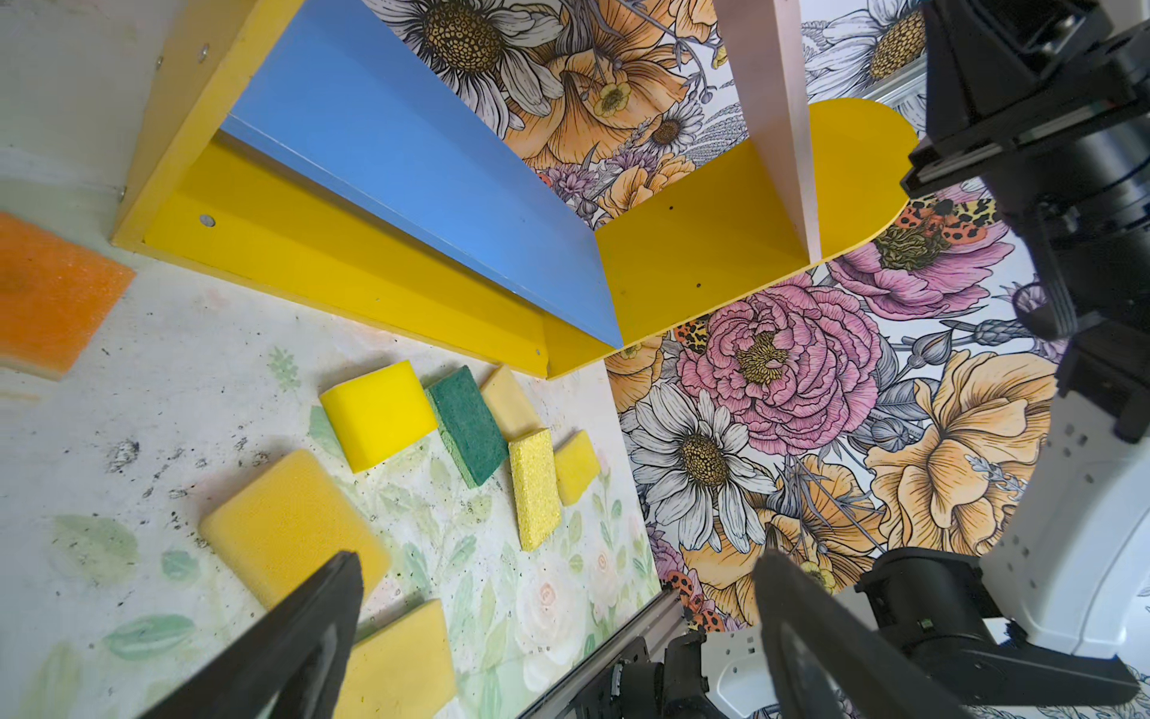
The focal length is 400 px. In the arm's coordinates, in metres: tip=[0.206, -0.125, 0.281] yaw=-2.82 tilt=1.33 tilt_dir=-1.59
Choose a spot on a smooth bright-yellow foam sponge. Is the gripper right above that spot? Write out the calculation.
Smooth bright-yellow foam sponge: pixel (277, 530)
Spot straight below the gripper: (141, 656)
Error right in the picture ~ 0.031 m
Error up in the picture ~ 0.064 m
Picture right, in the arm's axes = (cos(yaw), sin(yaw)) = (cos(-2.82), sin(-2.82)) = (-0.949, -0.316)
Picture up, in the arm's axes = (-sin(yaw), cos(yaw)) = (0.316, -0.949)
Move = error right * picture right + error up * picture up = 0.031 * (-0.949, -0.316) + 0.064 * (0.316, -0.949) = (-0.009, -0.071) m
Target = tip + move = (0.206, -0.125) + (-0.009, -0.071) = (0.197, -0.196) m
Distance to move = sqrt((-0.009)**2 + (-0.071)**2) = 0.072 m
Lined up (within 0.02 m)? 0.072 >= 0.02, so no
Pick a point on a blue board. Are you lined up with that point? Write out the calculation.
Blue board: pixel (345, 108)
Spot straight below the gripper: (141, 656)
Error right in the picture ~ -0.076 m, after correcting for the viewing angle (in raw pixels, the point is right of the landing spot)
Error up in the picture ~ 0.278 m
Picture right, in the arm's axes = (cos(yaw), sin(yaw)) = (cos(-2.82), sin(-2.82)) = (-0.949, -0.316)
Picture up, in the arm's axes = (-sin(yaw), cos(yaw)) = (0.316, -0.949)
Move = error right * picture right + error up * picture up = -0.076 * (-0.949, -0.316) + 0.278 * (0.316, -0.949) = (0.160, -0.240) m
Target = tip + move = (0.206, -0.125) + (0.160, -0.240) = (0.366, -0.365) m
Distance to move = sqrt(0.160**2 + (-0.240)**2) = 0.288 m
Lined up (within 0.02 m)? 0.288 >= 0.02, so no
